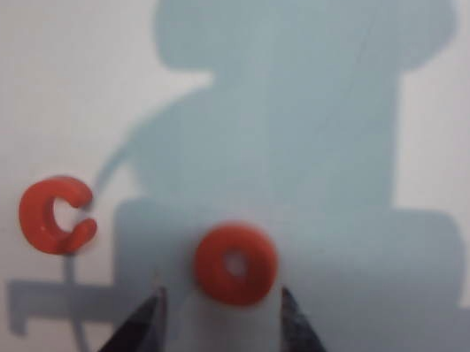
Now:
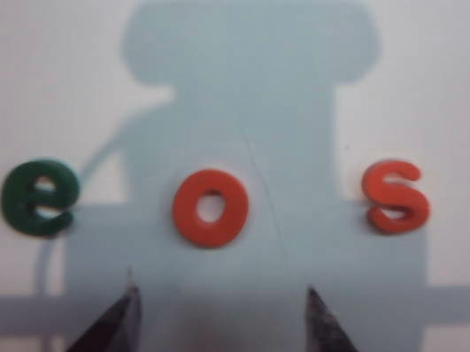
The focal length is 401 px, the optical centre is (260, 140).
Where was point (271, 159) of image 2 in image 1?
out of view
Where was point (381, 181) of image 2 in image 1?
out of view
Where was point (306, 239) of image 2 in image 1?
out of view
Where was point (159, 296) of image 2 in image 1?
out of view
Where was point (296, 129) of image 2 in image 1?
out of view
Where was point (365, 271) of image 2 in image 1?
out of view
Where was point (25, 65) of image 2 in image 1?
out of view
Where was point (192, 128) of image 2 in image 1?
out of view
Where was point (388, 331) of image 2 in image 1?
out of view
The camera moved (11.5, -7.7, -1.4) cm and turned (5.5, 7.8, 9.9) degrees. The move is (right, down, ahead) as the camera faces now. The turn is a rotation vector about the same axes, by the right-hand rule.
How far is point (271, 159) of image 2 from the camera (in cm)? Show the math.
In image 1: out of view, so can't triangulate
Depth by eye ~ 13.6 cm
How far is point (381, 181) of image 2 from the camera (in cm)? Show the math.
In image 1: out of view, so can't triangulate
Depth by eye ~ 13.3 cm
